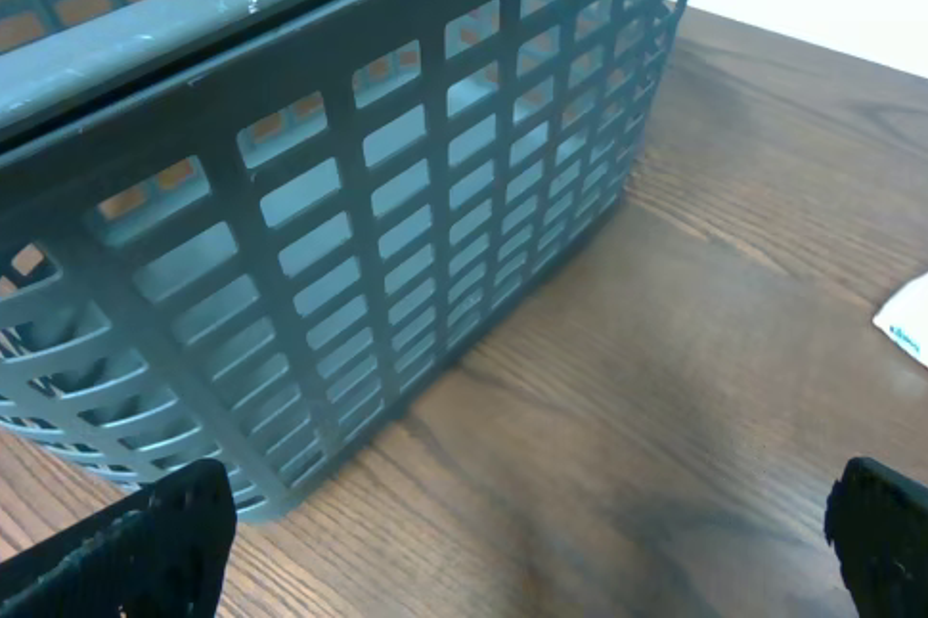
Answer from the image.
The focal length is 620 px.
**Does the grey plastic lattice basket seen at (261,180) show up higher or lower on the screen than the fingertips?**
higher

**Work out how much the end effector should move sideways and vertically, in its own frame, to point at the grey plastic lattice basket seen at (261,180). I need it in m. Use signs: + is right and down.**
[-0.07, -0.02]

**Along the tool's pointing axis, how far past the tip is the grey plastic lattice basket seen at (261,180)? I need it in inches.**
3

